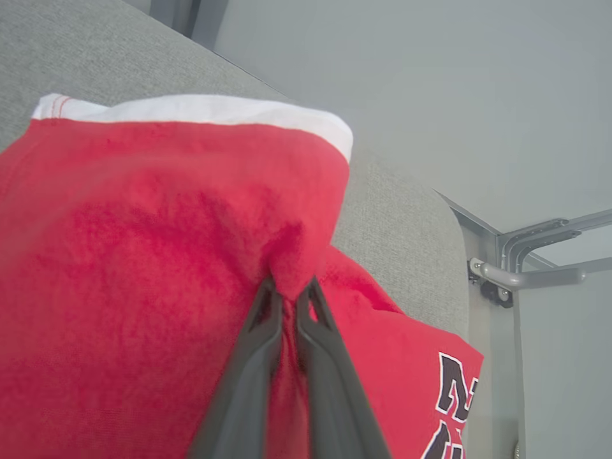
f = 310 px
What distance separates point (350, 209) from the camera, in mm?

Around 272 mm.

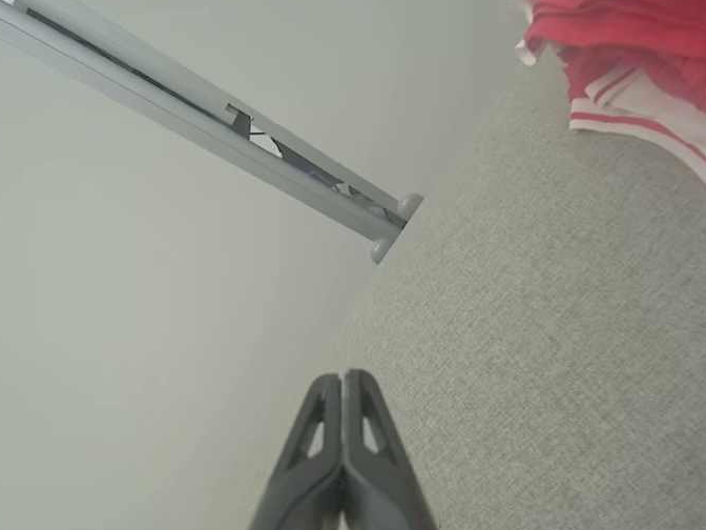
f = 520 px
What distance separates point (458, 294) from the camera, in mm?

Around 278 mm.

